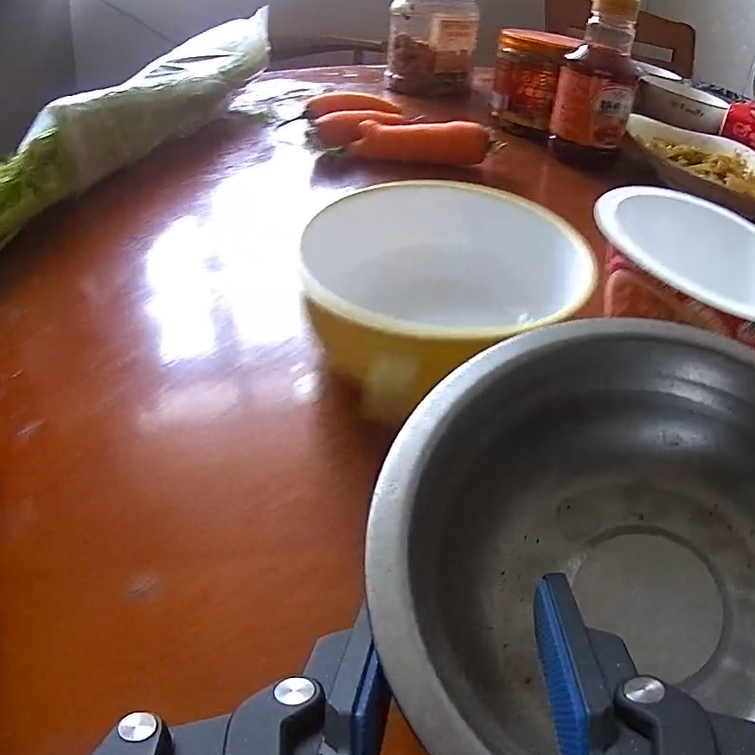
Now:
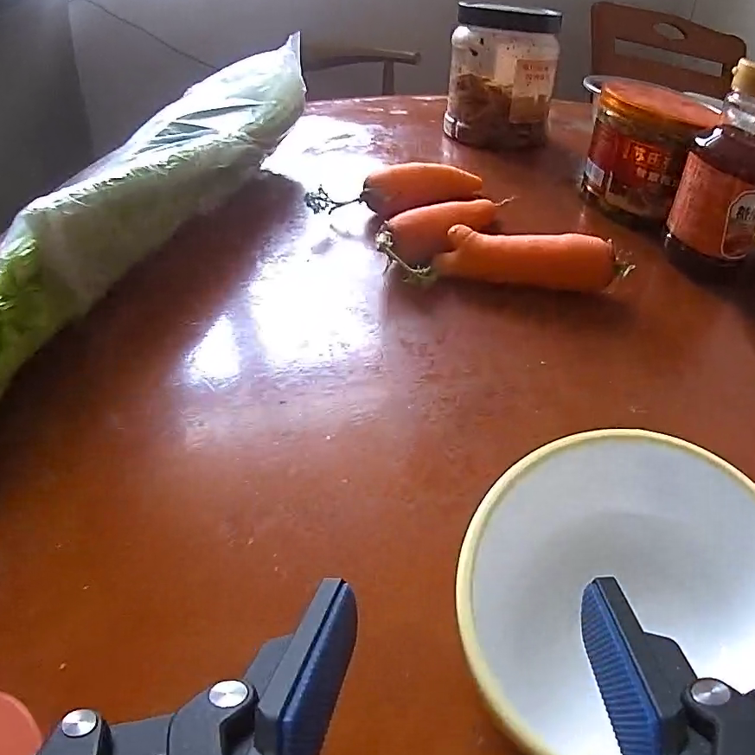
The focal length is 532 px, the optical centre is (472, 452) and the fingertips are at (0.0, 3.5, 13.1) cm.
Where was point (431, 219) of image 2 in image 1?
[348, 118]
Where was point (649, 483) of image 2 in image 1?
[467, 225]
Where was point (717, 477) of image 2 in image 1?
[518, 215]
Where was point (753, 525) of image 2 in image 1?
[552, 246]
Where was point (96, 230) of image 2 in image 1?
[100, 128]
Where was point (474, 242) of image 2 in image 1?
[376, 130]
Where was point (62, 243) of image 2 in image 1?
[74, 131]
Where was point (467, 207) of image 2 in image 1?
[379, 115]
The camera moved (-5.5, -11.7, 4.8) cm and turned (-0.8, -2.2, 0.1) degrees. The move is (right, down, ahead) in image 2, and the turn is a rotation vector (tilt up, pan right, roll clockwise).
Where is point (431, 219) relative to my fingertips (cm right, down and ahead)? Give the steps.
In image 1: (348, 118)
Lens distortion: too large to triangulate
Depth by eye ≈ 27.6 cm
Right of the camera ≈ -2.3 cm
Down from the camera ≈ -13.0 cm
From the fingertips = (right, down, depth) − fingertips = (-2.3, -13.0, 27.6) − (0.0, 3.5, 13.1) = (-2.3, -16.5, 14.5) cm
Between the fingers? no
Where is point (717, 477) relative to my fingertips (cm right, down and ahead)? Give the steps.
In image 1: (518, 215)
Lens distortion: too large to triangulate
Depth by eye ≈ 16.6 cm
Right of the camera ≈ 8.3 cm
Down from the camera ≈ 0.9 cm
From the fingertips = (right, down, depth) − fingertips = (8.3, 0.9, 16.6) − (0.0, 3.5, 13.1) = (8.3, -2.6, 3.5) cm
Between the fingers? no
